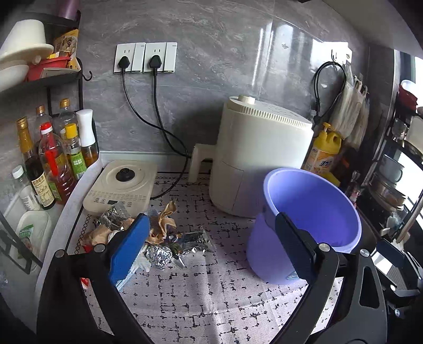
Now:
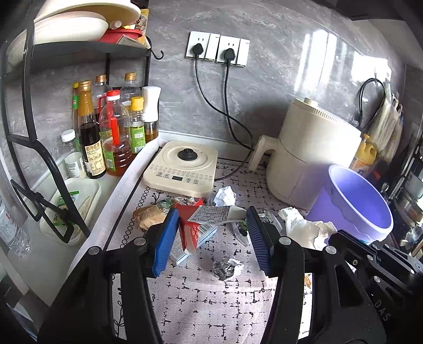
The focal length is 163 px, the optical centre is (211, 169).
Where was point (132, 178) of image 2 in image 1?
[76, 206]
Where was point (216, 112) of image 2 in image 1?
[149, 126]
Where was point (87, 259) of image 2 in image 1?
on the gripper
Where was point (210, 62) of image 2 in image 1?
[138, 74]
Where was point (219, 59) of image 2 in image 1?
[145, 69]
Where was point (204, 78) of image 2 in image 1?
[134, 91]
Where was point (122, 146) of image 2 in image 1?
[62, 176]
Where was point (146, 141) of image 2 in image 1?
[86, 166]
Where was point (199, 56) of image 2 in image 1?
[126, 69]
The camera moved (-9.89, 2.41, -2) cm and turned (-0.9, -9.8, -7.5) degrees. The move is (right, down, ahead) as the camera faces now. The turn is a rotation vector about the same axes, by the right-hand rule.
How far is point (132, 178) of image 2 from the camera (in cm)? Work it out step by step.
Match in image 1: (76, 206)
Lens distortion: too large to triangulate
Depth by eye ≈ 37.4 cm
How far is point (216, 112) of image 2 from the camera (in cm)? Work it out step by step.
Match in image 1: (149, 126)
Lens distortion: too large to triangulate
Depth by eye ≈ 49.0 cm
